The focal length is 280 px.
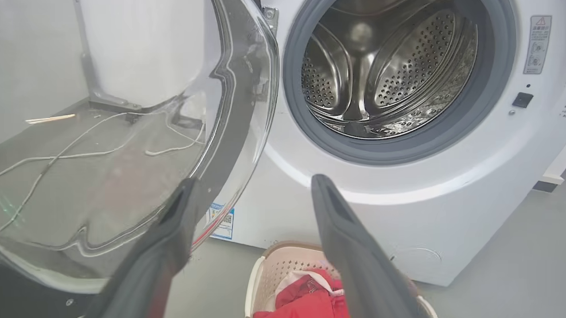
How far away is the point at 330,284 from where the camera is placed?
1.767ft

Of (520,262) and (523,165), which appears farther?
(520,262)

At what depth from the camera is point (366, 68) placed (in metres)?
0.817

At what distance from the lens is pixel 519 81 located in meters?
0.429

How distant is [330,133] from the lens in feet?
1.735

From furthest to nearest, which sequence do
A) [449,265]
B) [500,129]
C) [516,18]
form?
[449,265]
[500,129]
[516,18]

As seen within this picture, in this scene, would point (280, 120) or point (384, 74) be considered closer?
point (280, 120)

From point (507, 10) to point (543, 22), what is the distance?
5.4cm

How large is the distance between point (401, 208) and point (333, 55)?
46.1 centimetres

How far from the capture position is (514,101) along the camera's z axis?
44.5 cm

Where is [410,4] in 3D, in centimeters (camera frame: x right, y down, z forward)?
(31.1, -37.9, 70.4)

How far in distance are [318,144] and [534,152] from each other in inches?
13.75

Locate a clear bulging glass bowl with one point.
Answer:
[75,110]

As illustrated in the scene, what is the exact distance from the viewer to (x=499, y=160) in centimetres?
48.6

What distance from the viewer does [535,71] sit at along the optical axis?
16.49 inches

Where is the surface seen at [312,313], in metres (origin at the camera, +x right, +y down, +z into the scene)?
(0.049, 0.261, 0.469)

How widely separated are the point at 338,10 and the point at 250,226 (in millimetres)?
578

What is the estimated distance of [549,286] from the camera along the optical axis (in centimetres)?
76.0
